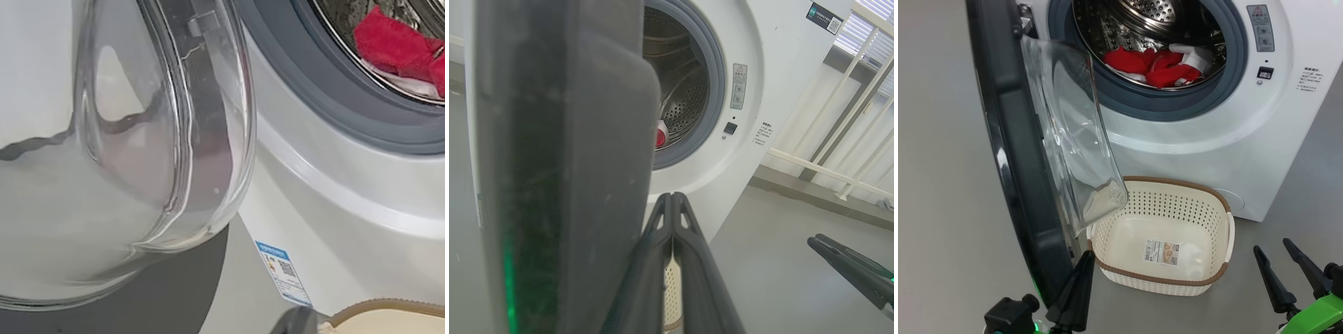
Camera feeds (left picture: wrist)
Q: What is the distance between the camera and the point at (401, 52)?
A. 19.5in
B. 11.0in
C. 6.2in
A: A. 19.5in
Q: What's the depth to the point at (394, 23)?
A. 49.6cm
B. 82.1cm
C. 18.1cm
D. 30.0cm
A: A. 49.6cm
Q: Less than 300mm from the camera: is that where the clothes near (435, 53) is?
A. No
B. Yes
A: A. No
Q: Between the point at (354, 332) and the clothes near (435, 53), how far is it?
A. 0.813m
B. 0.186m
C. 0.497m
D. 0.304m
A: D. 0.304m
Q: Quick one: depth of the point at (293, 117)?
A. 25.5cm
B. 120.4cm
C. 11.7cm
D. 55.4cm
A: D. 55.4cm
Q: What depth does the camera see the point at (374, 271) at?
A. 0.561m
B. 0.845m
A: A. 0.561m
